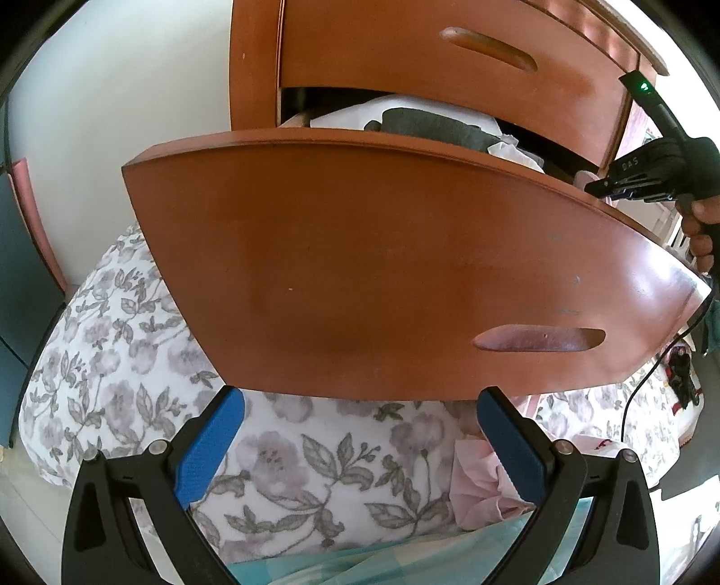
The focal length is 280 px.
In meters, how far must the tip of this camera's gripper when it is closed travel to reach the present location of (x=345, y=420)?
0.167

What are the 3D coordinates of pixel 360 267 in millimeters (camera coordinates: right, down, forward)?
(1, -13, 88)

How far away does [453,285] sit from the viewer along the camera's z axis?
3.67 inches

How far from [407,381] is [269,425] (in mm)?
184

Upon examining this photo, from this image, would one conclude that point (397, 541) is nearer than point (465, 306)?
No

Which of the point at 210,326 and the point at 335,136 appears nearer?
the point at 335,136

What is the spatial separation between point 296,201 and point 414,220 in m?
0.033

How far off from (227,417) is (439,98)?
284 mm

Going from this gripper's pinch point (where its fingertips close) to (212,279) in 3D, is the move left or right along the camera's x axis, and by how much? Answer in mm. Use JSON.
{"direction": "left", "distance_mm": 54}

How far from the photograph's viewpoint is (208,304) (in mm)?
102

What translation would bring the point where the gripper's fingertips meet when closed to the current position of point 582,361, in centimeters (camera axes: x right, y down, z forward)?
(15.4, 0.0, 1.0)

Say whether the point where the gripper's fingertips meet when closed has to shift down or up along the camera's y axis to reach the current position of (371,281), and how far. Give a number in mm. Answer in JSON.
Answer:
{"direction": "up", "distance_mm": 44}

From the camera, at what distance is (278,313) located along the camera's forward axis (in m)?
0.105

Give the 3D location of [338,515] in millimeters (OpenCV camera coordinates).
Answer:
(-20, 194, 207)

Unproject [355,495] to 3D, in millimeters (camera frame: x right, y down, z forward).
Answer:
(-3, 179, 222)

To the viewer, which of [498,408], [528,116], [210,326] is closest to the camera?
[498,408]

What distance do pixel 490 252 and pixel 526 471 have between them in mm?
72

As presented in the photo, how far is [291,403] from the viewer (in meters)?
0.280

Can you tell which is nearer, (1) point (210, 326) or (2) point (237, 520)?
(1) point (210, 326)

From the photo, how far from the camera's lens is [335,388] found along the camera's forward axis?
0.156 m

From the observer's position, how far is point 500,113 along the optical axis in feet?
0.631

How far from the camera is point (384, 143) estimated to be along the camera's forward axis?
0.060 metres

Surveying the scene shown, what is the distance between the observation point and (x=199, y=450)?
0.068 metres

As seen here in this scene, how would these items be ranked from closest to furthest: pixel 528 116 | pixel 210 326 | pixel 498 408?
1. pixel 498 408
2. pixel 210 326
3. pixel 528 116

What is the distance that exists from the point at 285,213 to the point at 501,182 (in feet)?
0.201

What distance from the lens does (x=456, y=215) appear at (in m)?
0.072

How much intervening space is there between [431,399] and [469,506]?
6.02 inches
